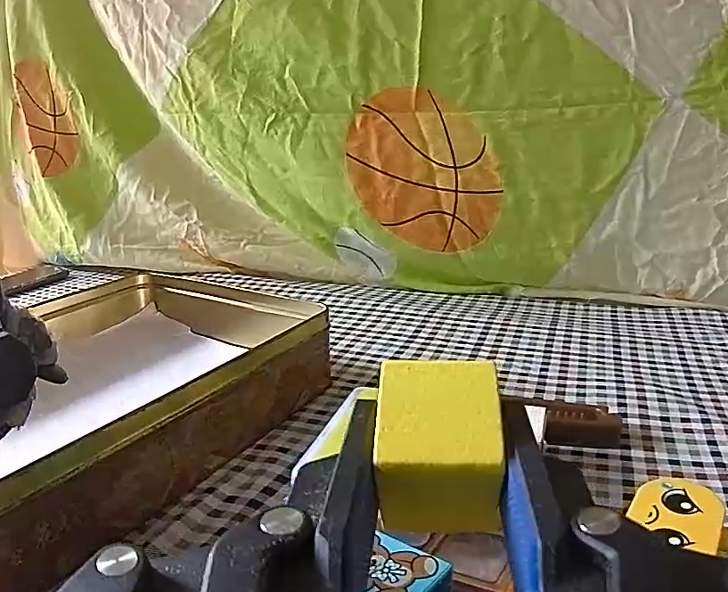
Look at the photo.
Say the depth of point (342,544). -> approximately 7.7 cm
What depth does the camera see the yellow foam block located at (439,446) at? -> approximately 9.9 cm
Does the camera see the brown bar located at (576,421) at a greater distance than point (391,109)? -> no
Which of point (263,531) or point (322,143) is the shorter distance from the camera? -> point (263,531)
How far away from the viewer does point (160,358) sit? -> approximately 38.5 cm
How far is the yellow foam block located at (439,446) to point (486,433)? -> approximately 0.9 cm
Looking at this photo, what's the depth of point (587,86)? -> approximately 44.8 cm
